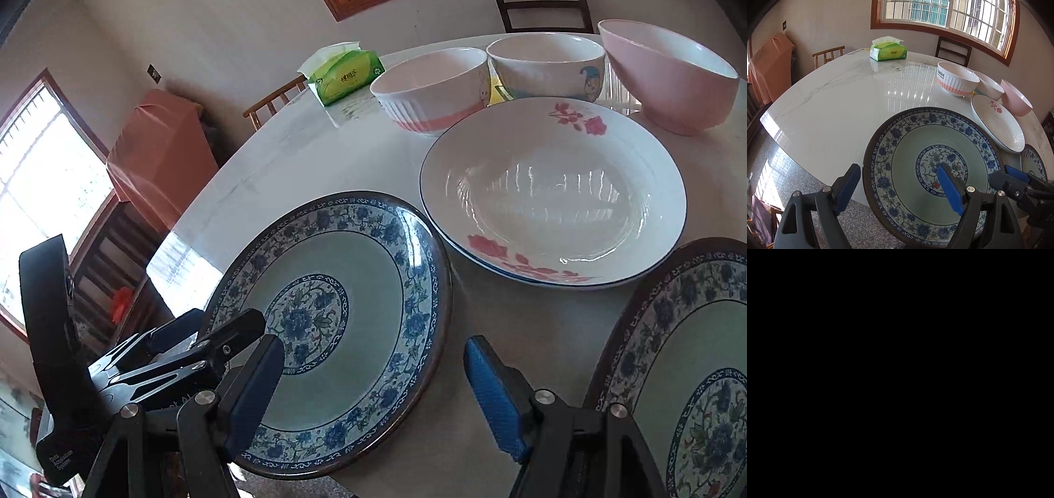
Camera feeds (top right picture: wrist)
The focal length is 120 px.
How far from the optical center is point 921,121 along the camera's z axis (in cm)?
17.5

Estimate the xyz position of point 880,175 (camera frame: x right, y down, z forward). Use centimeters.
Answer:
(-2.0, 4.6, 12.1)

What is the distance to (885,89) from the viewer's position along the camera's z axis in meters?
0.256

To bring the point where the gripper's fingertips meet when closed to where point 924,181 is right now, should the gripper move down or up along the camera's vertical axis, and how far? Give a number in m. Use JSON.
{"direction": "down", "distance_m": 0.023}

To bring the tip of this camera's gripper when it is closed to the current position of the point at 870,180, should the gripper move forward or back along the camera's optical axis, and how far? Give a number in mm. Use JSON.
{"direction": "back", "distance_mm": 20}

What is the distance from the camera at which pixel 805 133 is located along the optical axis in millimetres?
162

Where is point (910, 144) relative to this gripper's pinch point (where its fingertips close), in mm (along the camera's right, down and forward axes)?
(16, -18, 24)

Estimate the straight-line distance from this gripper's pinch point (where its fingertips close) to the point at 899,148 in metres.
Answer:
0.024

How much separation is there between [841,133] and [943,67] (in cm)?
29.5

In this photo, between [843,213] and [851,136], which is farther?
[843,213]

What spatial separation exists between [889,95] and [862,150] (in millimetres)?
138

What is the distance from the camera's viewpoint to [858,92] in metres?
0.242

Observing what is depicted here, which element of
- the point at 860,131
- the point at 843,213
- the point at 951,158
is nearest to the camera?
the point at 951,158

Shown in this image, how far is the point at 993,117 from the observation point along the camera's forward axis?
234mm

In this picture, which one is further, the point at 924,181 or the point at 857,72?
the point at 857,72

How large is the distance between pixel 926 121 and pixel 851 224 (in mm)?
823

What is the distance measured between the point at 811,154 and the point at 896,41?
1.668ft

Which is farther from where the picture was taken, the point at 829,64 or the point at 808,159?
the point at 829,64

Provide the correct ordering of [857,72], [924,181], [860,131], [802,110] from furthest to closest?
1. [857,72]
2. [802,110]
3. [860,131]
4. [924,181]

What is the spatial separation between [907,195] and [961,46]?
1.267m

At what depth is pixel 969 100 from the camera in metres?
0.264

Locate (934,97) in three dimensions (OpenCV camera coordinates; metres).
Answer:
(0.083, -0.080, 0.251)

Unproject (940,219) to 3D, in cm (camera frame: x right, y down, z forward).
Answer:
(4.6, 9.5, 9.7)

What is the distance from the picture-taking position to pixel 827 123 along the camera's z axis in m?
0.180

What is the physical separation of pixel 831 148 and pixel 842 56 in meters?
0.586

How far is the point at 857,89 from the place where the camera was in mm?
252

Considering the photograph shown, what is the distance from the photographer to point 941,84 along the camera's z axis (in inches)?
10.16
